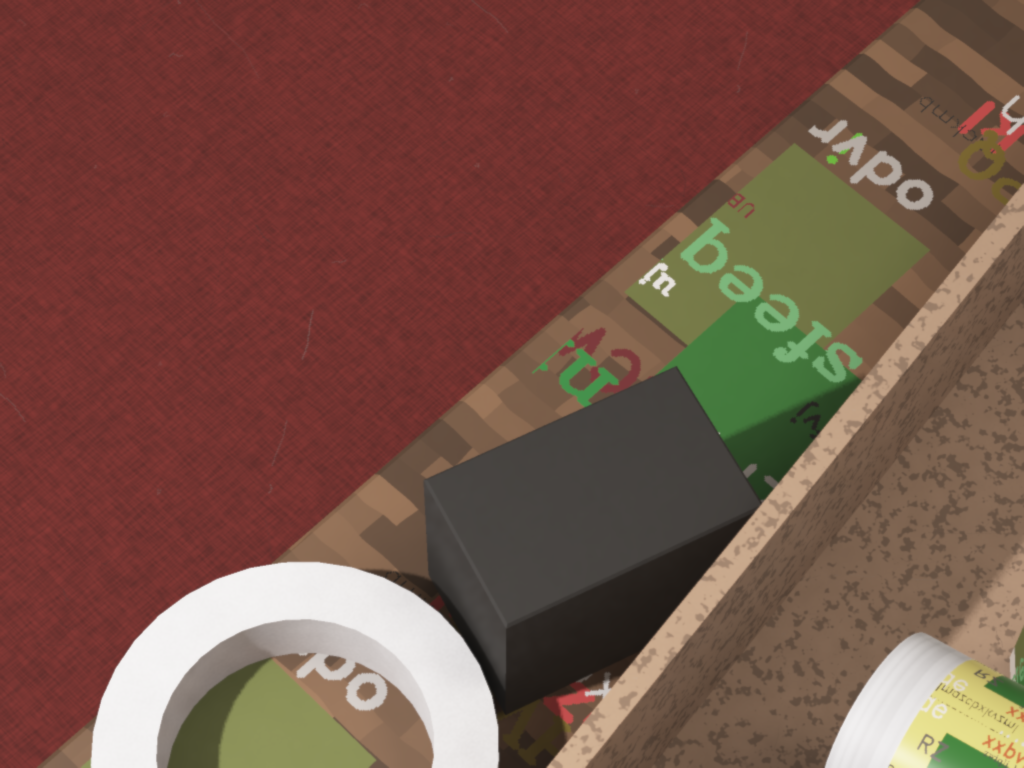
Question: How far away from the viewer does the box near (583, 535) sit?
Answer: around 69.8 centimetres

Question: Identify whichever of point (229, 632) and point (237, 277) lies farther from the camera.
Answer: point (237, 277)

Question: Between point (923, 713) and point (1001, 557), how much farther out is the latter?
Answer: around 12.0 centimetres

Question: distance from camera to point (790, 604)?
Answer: around 75.4 centimetres

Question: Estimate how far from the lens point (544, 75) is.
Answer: around 162.7 centimetres

